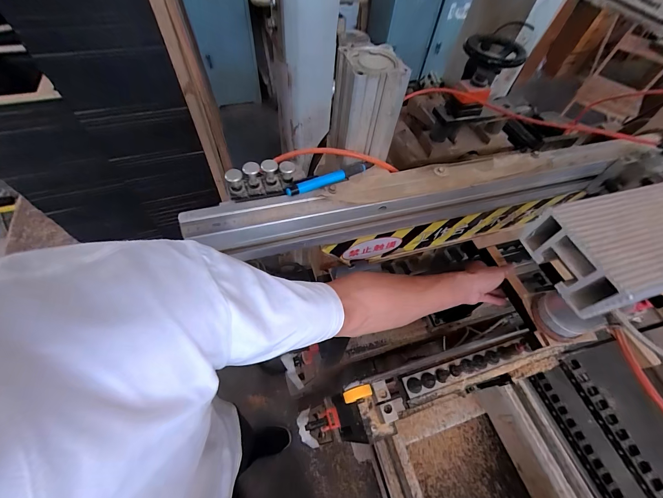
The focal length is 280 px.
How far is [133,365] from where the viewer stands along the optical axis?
179mm

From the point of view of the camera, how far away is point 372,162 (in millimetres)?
384

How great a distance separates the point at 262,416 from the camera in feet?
4.321

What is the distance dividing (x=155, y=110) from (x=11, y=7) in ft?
0.652

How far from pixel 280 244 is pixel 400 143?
0.572 meters

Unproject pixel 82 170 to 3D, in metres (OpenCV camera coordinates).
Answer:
(-0.537, -0.168, 0.614)

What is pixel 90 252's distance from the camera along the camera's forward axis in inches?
7.60

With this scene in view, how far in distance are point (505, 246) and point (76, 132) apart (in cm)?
93.1

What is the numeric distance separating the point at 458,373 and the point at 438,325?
16.20 inches

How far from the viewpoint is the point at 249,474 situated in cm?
125.9

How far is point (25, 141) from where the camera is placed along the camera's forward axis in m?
0.540

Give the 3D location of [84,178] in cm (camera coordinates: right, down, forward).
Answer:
(-54.4, -15.6, 62.7)

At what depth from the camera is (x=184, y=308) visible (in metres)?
0.204

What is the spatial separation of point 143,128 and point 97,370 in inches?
22.47

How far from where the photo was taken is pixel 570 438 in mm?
1282

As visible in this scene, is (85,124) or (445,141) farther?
(445,141)

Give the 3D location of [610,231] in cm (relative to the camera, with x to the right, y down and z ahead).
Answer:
(18.1, -1.1, 18.5)

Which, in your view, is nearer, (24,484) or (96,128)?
(24,484)

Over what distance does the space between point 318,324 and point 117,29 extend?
52.2 cm

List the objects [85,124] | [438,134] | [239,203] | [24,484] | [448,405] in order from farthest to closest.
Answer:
[448,405]
[438,134]
[85,124]
[239,203]
[24,484]

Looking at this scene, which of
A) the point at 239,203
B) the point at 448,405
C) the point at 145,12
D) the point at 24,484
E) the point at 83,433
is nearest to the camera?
the point at 24,484

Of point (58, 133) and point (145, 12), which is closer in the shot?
point (145, 12)

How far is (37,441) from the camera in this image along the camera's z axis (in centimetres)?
13.3
